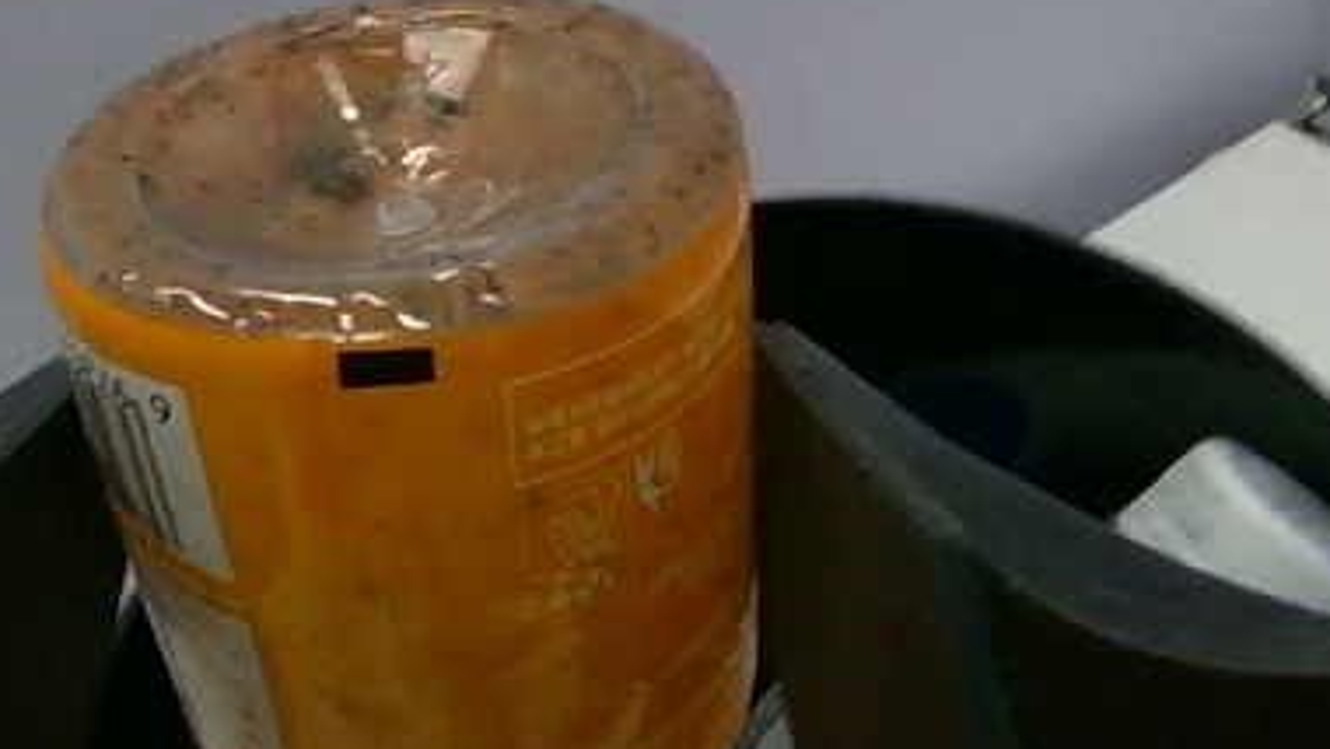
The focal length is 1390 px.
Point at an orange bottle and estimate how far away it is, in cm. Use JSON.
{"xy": [418, 460], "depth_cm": 10.6}
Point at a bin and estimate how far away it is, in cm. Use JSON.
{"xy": [1048, 278], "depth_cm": 24.3}
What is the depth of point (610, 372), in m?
0.108
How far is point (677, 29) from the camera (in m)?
0.471
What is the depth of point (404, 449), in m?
0.105
